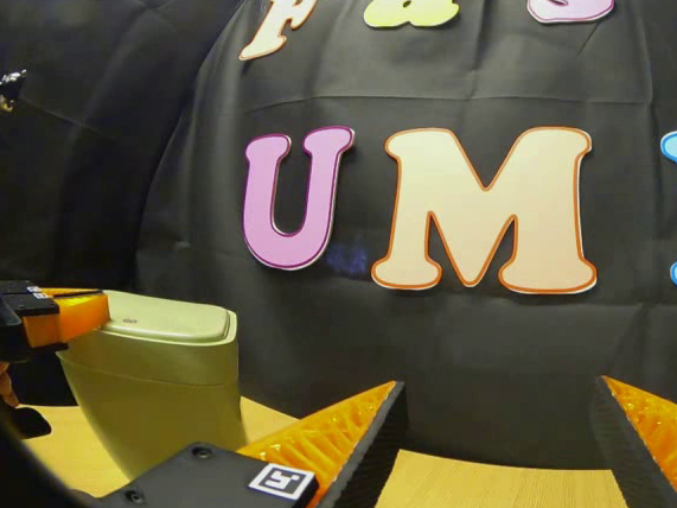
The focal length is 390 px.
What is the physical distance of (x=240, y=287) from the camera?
2.581ft

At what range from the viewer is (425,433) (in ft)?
1.858

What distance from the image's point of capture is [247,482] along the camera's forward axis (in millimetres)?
77

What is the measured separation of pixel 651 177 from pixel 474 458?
0.578m

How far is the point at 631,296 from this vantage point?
0.416 m

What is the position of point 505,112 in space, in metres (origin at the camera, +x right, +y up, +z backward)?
(0.255, 0.265, -0.550)

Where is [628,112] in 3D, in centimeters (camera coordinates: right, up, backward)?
(43.2, 26.3, -44.6)

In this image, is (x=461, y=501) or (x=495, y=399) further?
(x=495, y=399)

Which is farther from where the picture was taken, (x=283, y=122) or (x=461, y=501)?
(x=283, y=122)

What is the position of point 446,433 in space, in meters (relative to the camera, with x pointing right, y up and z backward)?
(0.146, -0.327, -0.547)

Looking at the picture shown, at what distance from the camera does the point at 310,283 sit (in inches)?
27.38

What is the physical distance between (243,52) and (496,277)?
851mm

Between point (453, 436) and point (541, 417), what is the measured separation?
0.146 metres

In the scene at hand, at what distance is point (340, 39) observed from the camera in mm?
768

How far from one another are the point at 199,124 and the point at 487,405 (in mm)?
939

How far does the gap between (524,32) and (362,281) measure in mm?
602

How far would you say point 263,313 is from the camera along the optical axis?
754 millimetres

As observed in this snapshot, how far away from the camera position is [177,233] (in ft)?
3.075

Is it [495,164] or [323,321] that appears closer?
[495,164]

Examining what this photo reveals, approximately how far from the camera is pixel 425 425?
1.857ft

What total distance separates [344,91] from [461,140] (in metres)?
0.292
